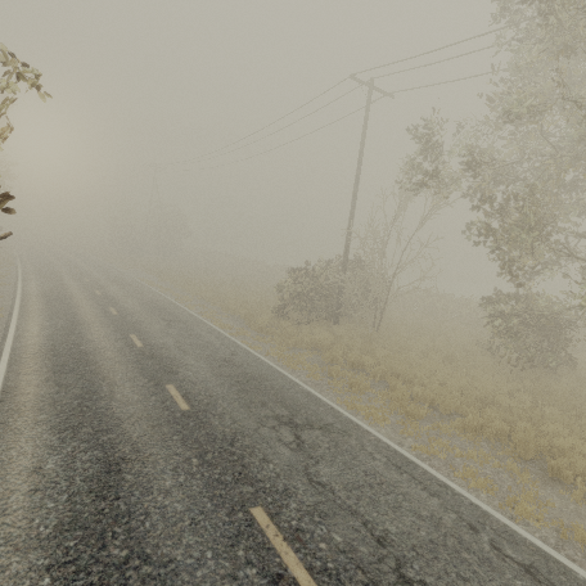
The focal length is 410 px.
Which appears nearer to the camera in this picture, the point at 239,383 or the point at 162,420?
the point at 162,420

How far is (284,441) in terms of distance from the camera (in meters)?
8.31

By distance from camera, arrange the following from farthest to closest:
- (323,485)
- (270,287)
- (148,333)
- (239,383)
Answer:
(270,287), (148,333), (239,383), (323,485)

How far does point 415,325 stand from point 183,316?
491 inches

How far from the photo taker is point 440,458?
8.92 meters

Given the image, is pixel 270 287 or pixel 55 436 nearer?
pixel 55 436

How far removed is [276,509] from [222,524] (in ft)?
2.73

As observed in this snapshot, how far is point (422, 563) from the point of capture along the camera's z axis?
561 centimetres

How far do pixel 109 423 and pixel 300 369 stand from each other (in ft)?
21.5

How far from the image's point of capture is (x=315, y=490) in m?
6.86

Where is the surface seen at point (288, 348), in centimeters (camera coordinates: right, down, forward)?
(-20, 206, 1587)

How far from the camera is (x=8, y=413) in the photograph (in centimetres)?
840

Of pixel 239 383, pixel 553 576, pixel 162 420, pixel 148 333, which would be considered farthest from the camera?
pixel 148 333

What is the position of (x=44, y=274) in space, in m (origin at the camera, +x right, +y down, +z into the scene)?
(-16.76, -1.33, 27.26)

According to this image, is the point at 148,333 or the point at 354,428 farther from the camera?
the point at 148,333

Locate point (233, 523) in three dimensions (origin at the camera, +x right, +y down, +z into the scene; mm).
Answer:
(-826, 3108, 5886)

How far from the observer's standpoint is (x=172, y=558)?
520cm

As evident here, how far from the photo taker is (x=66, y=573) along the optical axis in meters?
4.87

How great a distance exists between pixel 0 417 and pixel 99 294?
14.3 meters
